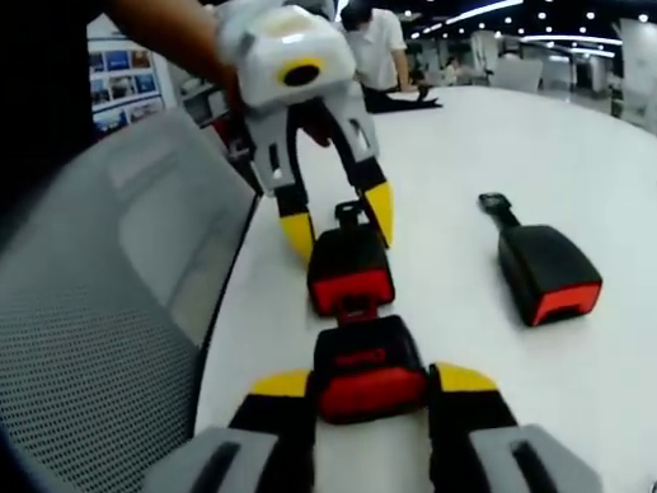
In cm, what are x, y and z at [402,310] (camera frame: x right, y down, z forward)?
(4.5, 4.0, 15.9)

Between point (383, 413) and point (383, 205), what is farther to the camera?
point (383, 205)

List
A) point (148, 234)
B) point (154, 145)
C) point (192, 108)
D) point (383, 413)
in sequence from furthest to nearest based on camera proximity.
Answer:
point (192, 108) > point (154, 145) > point (148, 234) > point (383, 413)

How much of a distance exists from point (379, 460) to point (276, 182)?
18.2 cm

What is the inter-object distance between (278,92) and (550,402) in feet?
0.736

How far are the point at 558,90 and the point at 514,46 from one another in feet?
4.394

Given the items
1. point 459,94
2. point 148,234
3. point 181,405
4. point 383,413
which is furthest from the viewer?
point 459,94

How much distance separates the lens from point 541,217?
0.187 metres

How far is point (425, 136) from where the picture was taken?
452 mm

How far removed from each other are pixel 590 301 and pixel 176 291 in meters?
0.297

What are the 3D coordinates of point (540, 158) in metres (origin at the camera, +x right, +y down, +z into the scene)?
(0.305, -0.135, 0.288)

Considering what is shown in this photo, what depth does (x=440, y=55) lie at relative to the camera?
443.0 centimetres

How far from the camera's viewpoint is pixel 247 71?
12.6 centimetres

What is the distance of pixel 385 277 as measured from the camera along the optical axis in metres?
0.151

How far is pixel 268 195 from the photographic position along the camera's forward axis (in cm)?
19.4

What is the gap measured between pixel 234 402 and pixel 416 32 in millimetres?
6797

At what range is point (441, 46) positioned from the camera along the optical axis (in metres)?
4.303

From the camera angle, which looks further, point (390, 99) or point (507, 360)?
point (390, 99)

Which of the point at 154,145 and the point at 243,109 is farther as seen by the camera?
the point at 154,145

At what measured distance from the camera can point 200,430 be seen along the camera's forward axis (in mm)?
120

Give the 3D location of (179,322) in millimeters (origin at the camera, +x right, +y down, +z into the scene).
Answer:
(-123, 60, 190)

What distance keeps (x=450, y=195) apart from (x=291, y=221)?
0.556 ft

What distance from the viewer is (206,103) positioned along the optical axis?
2.168 m
